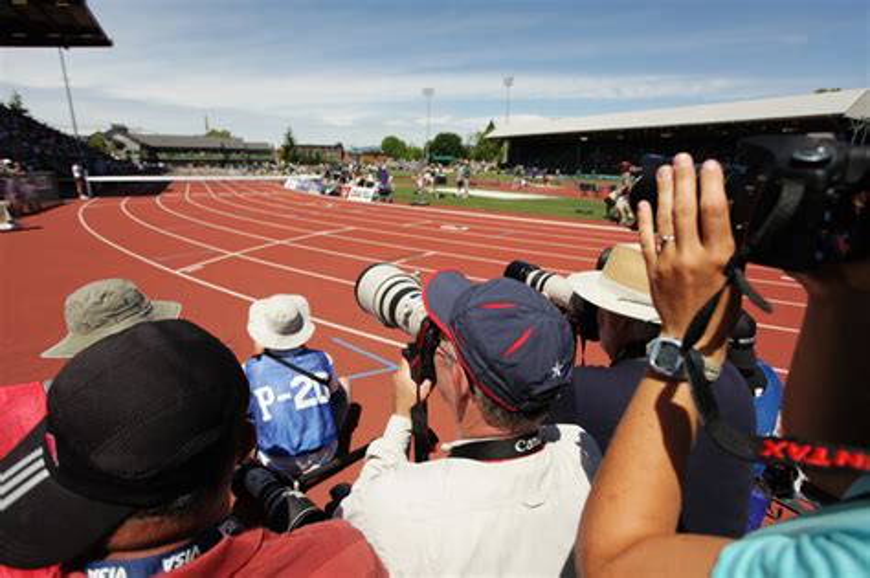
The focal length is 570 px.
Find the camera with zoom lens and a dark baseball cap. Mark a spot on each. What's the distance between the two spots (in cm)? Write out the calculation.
Camera with zoom lens: at (401, 314), depth ≈ 111.2 cm
Dark baseball cap: at (503, 338), depth ≈ 72.8 cm
Gap across the image ≈ 15.4 cm
Depth gap = 111.2 - 72.8 = 38.4 cm
Straight-line distance = √(gap across the image² + depth gap²) = √(15.4² + 38.4²) = 41.4 cm
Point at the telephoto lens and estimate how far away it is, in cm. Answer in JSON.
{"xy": [276, 498], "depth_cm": 125.5}
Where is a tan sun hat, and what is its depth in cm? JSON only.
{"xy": [105, 314], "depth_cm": 117.4}
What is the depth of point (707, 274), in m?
0.547
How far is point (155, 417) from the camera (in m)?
0.569
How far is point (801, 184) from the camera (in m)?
0.511
